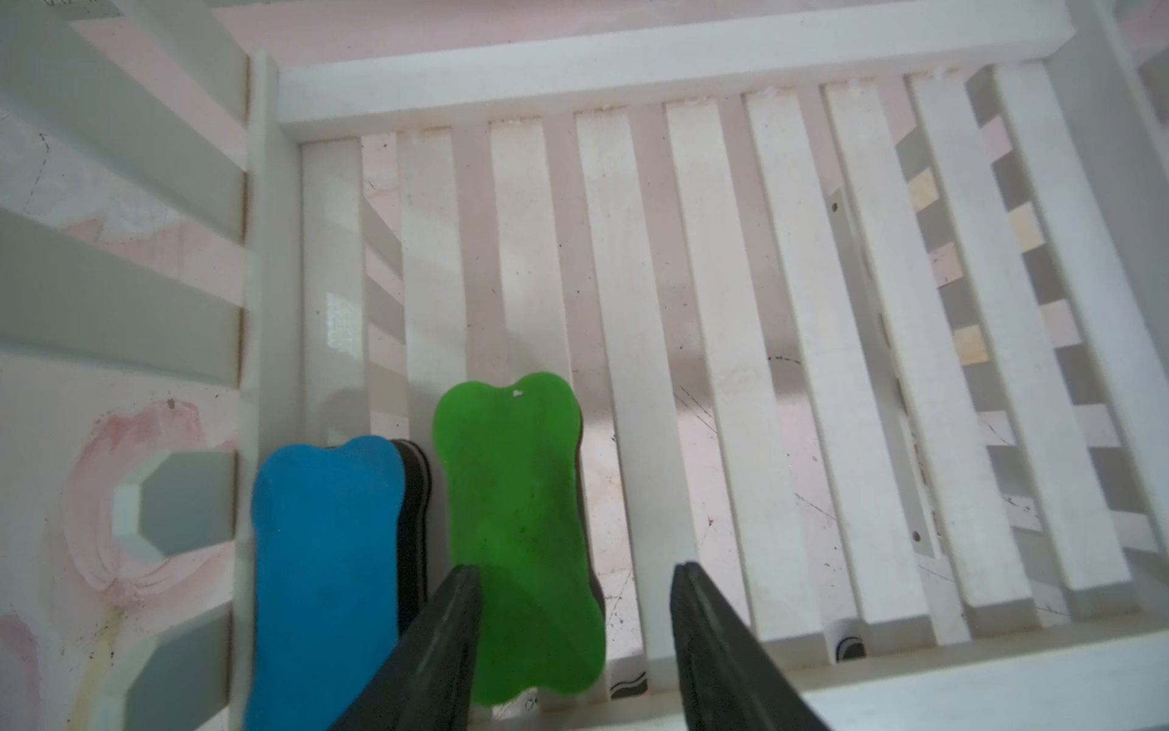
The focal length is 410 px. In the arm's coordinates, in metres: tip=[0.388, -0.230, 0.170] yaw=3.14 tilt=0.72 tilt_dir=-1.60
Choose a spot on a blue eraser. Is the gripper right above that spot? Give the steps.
Blue eraser: pixel (323, 570)
Going straight down, the gripper lands at: (577, 586)
Gap right in the image ~ -0.061 m
Gap up in the image ~ 0.004 m
Image right, in the arm's axes = (cos(yaw), sin(yaw)) = (cos(3.14), sin(3.14)) = (-1.000, 0.002)
Image up, in the arm's axes = (-sin(yaw), cos(yaw)) = (-0.002, -1.000)
Move = gap right * image right + gap up * image up = -0.061 * (-1.000, 0.002) + 0.004 * (-0.002, -1.000) = (0.061, -0.004) m
Target = tip + move = (0.388, -0.230) + (0.061, -0.004) = (0.449, -0.234) m
Length of the move = sqrt(0.061**2 + (-0.004)**2) = 0.061 m
Lined up (within 0.02 m)? 0.061 >= 0.02, so no
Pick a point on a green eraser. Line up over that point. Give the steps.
Green eraser: pixel (518, 506)
Going straight down, the gripper lands at: (577, 586)
Gap right in the image ~ -0.015 m
Gap up in the image ~ 0.017 m
Image right, in the arm's axes = (cos(yaw), sin(yaw)) = (cos(3.14), sin(3.14)) = (-1.000, 0.002)
Image up, in the arm's axes = (-sin(yaw), cos(yaw)) = (-0.002, -1.000)
Move = gap right * image right + gap up * image up = -0.015 * (-1.000, 0.002) + 0.017 * (-0.002, -1.000) = (0.015, -0.017) m
Target = tip + move = (0.388, -0.230) + (0.015, -0.017) = (0.403, -0.247) m
Length of the move = sqrt(0.015**2 + (-0.017)**2) = 0.023 m
Lined up already (within 0.02 m)? 0.023 >= 0.02, so no
